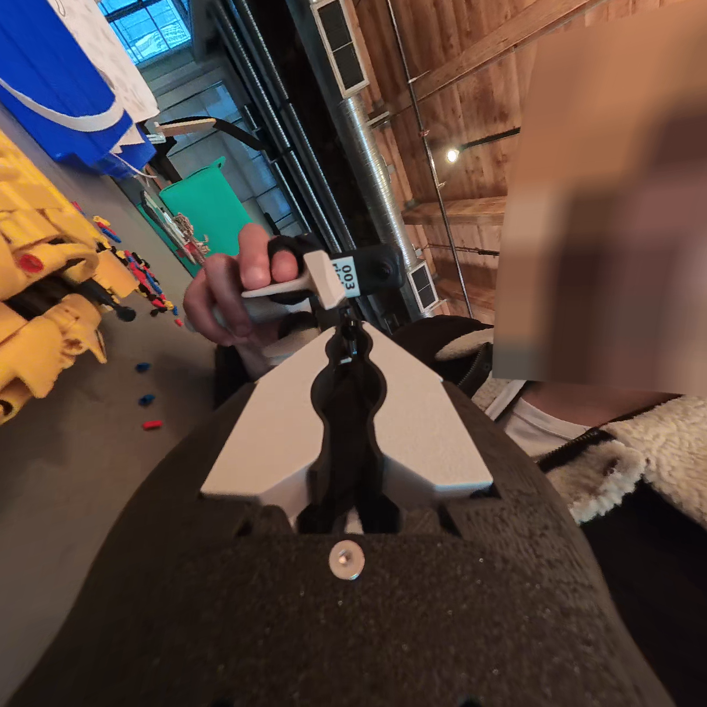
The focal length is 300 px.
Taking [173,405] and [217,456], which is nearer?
[217,456]

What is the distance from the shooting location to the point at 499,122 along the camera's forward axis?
268.7 centimetres

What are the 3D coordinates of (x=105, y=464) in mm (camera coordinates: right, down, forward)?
(-121, 54, 145)

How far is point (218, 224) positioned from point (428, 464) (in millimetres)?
1437

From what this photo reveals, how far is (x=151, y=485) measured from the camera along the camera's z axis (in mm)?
65

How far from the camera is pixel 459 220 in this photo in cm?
332.8

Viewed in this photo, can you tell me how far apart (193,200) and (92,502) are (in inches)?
54.45

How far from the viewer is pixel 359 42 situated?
338.5 centimetres

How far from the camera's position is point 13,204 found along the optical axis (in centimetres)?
8.3

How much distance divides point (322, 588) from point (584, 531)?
0.709 ft

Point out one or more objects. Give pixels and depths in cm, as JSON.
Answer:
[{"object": "yellow lego car", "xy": [42, 306], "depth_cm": 10.3}, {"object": "blue bin", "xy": [50, 84], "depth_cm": 31.7}]

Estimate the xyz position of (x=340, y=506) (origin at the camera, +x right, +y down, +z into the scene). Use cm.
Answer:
(-1.3, 15.2, 29.6)

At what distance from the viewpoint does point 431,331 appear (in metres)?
0.412

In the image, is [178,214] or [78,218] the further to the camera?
[178,214]

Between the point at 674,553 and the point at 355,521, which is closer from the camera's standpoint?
the point at 674,553

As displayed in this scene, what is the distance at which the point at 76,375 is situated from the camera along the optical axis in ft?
0.539

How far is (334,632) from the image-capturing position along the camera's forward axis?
42 mm

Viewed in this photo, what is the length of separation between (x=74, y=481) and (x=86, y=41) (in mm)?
595
